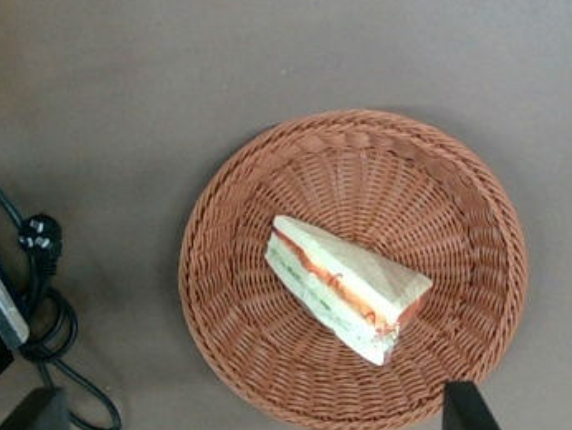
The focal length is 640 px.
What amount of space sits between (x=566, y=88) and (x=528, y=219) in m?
0.121

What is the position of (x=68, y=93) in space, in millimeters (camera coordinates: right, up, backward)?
(-188, 106, -567)

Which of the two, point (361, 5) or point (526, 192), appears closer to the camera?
point (361, 5)

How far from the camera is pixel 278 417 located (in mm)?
584

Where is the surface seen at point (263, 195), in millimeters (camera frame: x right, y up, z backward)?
(-19, 17, -566)

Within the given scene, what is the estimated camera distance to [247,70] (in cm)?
55.0

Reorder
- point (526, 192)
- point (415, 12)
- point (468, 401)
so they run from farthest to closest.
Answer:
point (526, 192) → point (415, 12) → point (468, 401)

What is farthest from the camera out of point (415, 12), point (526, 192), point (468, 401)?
point (526, 192)

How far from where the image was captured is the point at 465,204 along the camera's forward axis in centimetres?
54.2

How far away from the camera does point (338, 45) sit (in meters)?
0.538

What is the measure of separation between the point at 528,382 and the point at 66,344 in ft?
1.452

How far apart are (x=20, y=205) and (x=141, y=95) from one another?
0.504ft

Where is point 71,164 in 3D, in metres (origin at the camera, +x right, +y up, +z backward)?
(-0.190, 0.046, -0.586)

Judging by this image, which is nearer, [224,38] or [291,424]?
[224,38]

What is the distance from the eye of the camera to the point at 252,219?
574 millimetres

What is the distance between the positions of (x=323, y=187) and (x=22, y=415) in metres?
0.436

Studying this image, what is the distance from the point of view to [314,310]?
20.39 inches

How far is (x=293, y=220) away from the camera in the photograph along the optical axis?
547 mm

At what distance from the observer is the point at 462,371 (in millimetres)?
568

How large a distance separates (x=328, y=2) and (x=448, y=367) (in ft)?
1.114

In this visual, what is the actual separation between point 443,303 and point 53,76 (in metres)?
0.400

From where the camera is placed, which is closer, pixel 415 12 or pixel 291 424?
pixel 415 12

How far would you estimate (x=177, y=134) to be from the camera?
57.1cm
